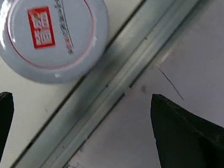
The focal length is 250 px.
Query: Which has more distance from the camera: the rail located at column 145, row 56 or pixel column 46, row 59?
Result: rail located at column 145, row 56
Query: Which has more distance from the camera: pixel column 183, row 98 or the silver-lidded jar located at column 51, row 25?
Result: pixel column 183, row 98
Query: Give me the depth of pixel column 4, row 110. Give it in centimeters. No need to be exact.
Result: 13
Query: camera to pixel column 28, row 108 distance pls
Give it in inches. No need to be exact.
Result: 9
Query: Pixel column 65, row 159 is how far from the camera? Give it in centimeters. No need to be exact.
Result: 24
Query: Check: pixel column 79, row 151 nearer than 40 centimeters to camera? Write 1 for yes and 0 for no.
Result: 1
